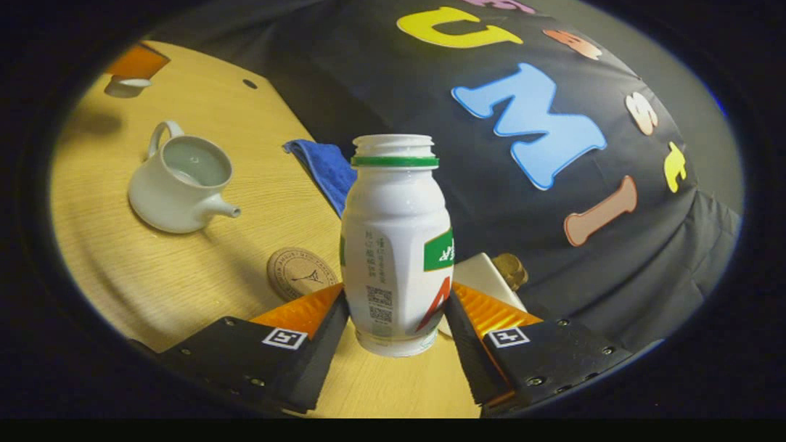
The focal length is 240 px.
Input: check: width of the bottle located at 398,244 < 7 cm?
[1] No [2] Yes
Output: [2]
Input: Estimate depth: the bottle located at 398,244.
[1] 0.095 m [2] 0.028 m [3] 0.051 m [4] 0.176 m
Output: [1]
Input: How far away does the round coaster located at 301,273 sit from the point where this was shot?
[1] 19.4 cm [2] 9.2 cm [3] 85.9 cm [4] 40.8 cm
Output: [1]
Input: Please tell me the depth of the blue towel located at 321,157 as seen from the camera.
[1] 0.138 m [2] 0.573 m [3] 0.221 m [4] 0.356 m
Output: [4]
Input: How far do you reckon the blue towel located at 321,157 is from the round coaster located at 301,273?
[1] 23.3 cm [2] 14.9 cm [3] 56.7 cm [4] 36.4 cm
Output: [1]
